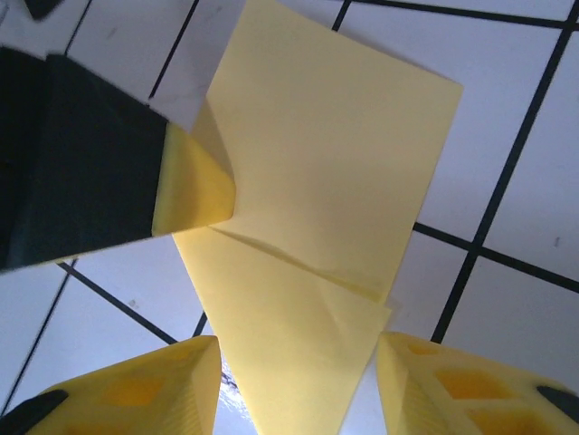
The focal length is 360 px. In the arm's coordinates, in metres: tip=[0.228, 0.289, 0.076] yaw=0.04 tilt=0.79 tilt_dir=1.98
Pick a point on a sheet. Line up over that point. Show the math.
Sheet: at (335, 154)
Going straight down, the gripper lands at: (349, 339)
Gap right in the picture: about -0.001 m
Gap up in the picture: about 0.083 m
Picture right, in the arm's axes = (cos(yaw), sin(yaw)) = (cos(0.04), sin(0.04)) = (0.999, 0.040)
Picture up, in the arm's axes = (-sin(yaw), cos(yaw)) = (-0.040, 0.999)
Move = gap right * picture right + gap up * picture up = -0.001 * (0.999, 0.040) + 0.083 * (-0.040, 0.999) = (-0.004, 0.083) m
Target = tip + move = (0.228, 0.289) + (-0.004, 0.083) = (0.224, 0.372) m
Length of the move = sqrt((-0.004)^2 + 0.083^2) = 0.083 m
Lined up before the move (within 0.02 m)? 0.083 >= 0.02, so no
